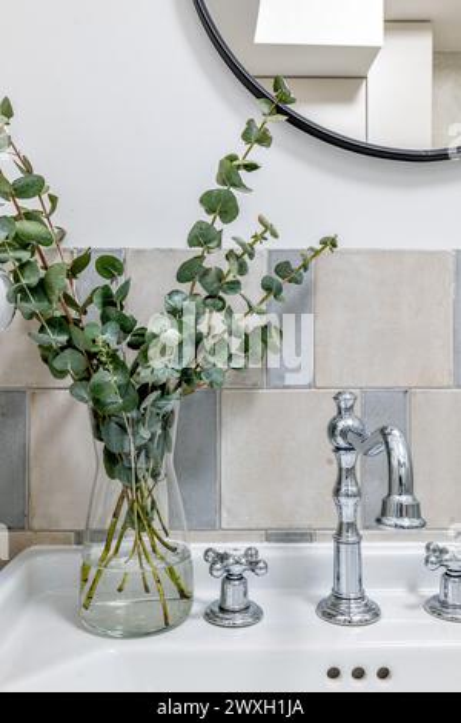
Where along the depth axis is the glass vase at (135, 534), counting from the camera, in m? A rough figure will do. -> 0.87 metres
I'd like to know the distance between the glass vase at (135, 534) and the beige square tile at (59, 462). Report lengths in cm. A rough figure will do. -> 15 centimetres
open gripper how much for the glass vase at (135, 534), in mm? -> 88 millimetres
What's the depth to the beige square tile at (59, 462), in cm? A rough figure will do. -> 98 centimetres
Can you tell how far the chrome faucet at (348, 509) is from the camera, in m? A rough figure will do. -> 0.91 metres
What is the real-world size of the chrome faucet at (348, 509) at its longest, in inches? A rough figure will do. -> 8 inches
